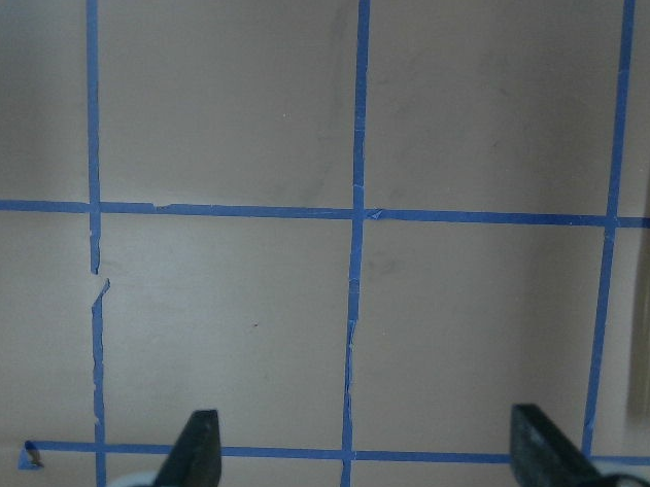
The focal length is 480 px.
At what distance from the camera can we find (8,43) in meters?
0.428

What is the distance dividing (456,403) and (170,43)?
1.412ft

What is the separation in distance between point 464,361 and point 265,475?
8.96 inches

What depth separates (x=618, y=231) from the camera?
1.470ft

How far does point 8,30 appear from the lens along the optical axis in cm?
42.7

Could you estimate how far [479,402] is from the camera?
1.538ft

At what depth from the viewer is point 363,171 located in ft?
1.448

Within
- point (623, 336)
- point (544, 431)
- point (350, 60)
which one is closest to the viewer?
point (544, 431)

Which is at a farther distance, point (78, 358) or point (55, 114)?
point (78, 358)

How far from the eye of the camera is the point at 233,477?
479 millimetres

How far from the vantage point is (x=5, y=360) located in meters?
0.464

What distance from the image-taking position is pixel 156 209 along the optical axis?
446 millimetres

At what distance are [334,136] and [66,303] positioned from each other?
29.9 centimetres

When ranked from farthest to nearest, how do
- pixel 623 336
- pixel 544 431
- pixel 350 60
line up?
pixel 623 336 → pixel 350 60 → pixel 544 431

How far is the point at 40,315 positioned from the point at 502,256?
44.3cm

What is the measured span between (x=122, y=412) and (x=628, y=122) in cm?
55.3

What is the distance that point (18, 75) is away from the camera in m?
0.432

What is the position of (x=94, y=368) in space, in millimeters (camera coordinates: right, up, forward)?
(-224, -121, 465)

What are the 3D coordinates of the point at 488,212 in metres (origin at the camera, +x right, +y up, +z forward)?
(0.152, 0.029, 0.446)

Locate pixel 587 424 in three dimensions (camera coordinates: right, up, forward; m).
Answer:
(0.260, -0.180, 0.471)

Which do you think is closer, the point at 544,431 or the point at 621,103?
the point at 544,431

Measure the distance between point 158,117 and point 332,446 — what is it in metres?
0.355

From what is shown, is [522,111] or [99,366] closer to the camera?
[522,111]
